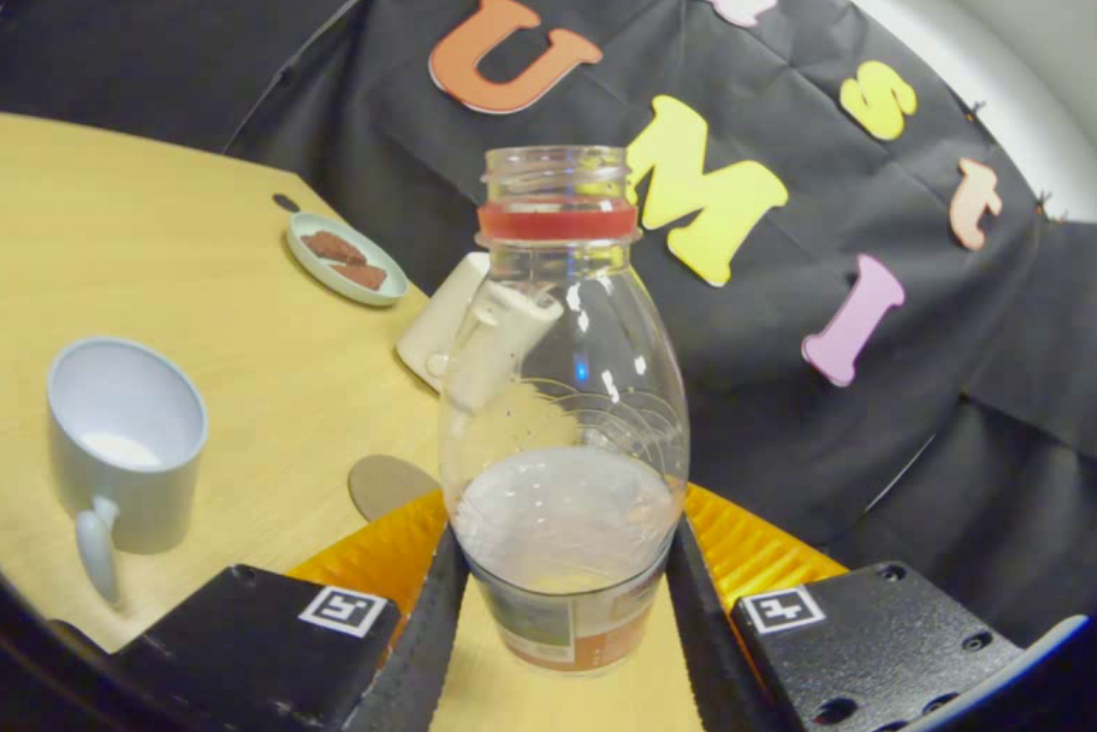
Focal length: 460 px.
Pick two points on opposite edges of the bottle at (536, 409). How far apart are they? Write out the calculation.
Actual size ~ 5.5 cm
Endpoints: (440, 409), (685, 409)
Apparent size = 685 - 440 = 245 px
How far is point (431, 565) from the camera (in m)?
0.09
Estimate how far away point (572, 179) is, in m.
0.09
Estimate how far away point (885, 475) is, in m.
0.83
